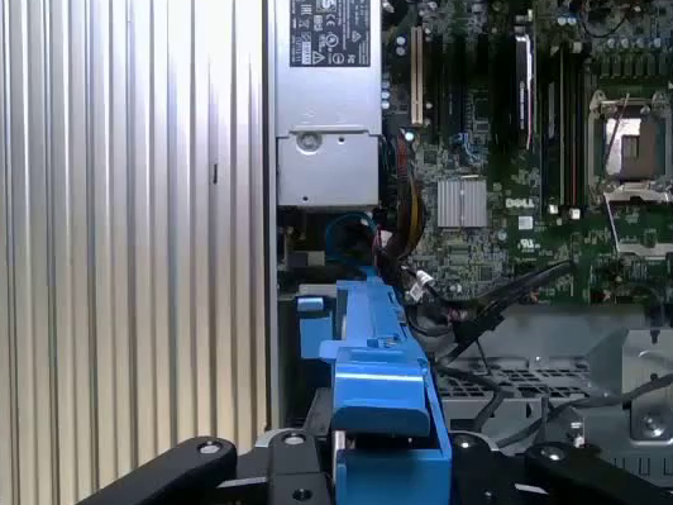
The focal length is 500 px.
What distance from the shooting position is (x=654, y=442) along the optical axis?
1.255 feet

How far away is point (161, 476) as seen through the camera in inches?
3.74

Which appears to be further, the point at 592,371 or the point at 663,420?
the point at 592,371

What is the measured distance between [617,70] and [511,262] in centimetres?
19.5

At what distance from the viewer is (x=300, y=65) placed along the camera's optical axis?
30.7 cm

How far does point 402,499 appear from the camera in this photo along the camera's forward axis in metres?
0.10

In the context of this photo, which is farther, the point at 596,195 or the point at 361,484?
the point at 596,195

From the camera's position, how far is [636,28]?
1.468 ft

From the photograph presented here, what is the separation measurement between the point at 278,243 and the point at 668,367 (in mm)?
307

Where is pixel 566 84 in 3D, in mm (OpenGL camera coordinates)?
(202, 148, -441)

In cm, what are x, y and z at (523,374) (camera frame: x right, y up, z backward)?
(16.8, -10.9, -45.2)

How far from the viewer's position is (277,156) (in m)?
0.31

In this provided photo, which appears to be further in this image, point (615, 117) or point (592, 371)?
point (615, 117)

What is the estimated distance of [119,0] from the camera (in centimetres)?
47.0

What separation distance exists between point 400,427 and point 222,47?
450 millimetres

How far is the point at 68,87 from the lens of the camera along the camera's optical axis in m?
0.47

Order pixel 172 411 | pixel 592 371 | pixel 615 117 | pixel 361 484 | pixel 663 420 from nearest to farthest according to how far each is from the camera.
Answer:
pixel 361 484 → pixel 663 420 → pixel 592 371 → pixel 615 117 → pixel 172 411

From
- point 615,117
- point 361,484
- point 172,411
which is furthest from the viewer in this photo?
point 172,411

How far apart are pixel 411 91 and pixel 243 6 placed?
183mm

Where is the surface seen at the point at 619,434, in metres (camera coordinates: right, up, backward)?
(0.216, -0.139, -0.382)

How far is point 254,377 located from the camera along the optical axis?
1.586 ft

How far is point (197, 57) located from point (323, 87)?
0.735 feet

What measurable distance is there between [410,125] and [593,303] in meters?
0.23
